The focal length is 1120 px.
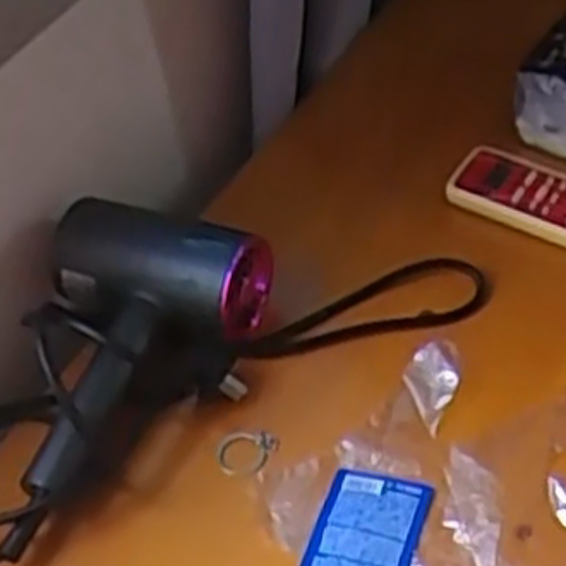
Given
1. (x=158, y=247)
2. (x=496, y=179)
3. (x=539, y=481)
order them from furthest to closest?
(x=496, y=179) > (x=158, y=247) > (x=539, y=481)

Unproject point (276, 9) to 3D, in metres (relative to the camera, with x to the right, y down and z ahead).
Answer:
(-0.003, -0.197, 0.839)

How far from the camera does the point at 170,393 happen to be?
693 millimetres

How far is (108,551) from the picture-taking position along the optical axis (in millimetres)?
668

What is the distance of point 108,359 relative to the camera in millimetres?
638

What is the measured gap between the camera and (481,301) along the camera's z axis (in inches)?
28.85

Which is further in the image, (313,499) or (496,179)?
(496,179)

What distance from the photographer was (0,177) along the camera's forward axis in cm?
79.9

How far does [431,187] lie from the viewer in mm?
830

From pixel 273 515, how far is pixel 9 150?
322mm

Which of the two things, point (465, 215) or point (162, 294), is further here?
point (465, 215)

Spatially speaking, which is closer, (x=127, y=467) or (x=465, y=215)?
(x=127, y=467)

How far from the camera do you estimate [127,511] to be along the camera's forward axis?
0.666 metres

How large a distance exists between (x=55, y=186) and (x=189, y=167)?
10.6cm

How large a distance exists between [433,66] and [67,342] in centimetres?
34.8

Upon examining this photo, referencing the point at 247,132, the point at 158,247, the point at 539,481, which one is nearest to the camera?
the point at 539,481

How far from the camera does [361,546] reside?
0.630 m

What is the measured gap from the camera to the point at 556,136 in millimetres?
797

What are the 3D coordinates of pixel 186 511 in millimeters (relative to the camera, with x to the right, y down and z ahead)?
(-57, 135, 661)

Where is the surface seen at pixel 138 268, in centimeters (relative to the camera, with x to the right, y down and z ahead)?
(-8.9, -0.8, 70.8)

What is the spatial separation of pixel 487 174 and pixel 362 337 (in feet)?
0.508

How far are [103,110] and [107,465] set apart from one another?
11.00 inches

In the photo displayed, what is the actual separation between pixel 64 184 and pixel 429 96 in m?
0.269
